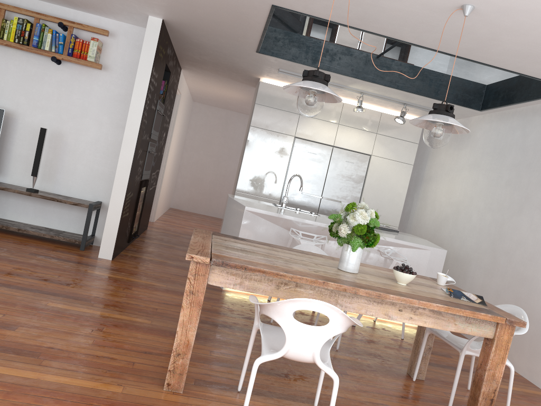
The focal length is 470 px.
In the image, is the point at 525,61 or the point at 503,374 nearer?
the point at 525,61

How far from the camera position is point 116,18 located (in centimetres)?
508

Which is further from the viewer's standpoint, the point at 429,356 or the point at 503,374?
the point at 503,374

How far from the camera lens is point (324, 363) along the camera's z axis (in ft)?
7.37

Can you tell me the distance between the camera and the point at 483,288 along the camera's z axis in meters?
4.91

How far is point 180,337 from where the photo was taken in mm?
2412

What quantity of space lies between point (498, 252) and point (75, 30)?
16.7 feet

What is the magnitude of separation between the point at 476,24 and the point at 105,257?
12.9 feet

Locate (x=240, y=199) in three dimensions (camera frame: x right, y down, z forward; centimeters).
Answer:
(-32, -4, 501)

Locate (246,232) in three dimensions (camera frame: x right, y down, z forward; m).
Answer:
(-0.24, 0.29, 4.58)

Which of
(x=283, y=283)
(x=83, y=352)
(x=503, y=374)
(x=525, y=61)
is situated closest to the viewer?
(x=283, y=283)

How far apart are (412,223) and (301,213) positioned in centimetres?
258

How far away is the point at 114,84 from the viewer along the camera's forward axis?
5224 millimetres

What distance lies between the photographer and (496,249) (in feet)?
15.8

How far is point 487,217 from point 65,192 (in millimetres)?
4673

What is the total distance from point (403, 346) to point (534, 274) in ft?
4.43

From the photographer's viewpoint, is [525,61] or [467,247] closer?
[525,61]

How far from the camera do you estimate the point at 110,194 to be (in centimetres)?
532

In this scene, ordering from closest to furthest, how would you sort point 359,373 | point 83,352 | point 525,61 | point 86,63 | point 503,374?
point 83,352
point 359,373
point 525,61
point 503,374
point 86,63

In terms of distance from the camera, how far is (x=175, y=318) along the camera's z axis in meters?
3.55

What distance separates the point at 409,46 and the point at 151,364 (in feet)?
12.7

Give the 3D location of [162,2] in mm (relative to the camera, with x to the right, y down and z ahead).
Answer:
(-963, -1791, 4197)

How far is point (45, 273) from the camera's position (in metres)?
3.91
